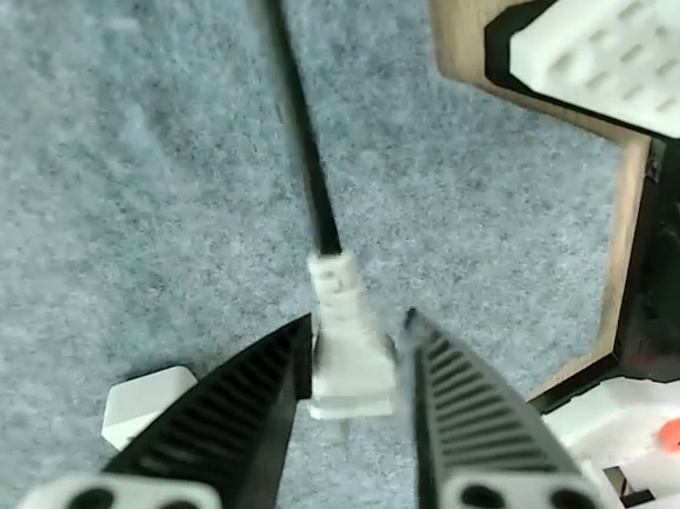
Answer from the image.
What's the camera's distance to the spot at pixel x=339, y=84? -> 13.5 centimeters
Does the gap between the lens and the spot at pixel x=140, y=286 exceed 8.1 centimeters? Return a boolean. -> True
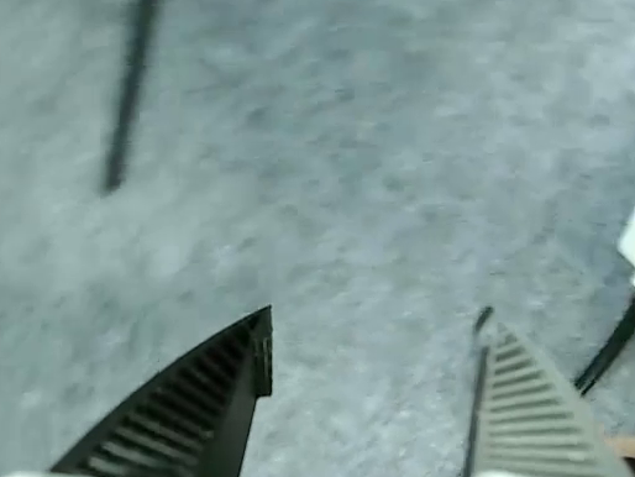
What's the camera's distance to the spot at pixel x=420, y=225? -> 18.9 centimeters
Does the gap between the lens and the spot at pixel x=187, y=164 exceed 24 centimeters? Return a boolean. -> False
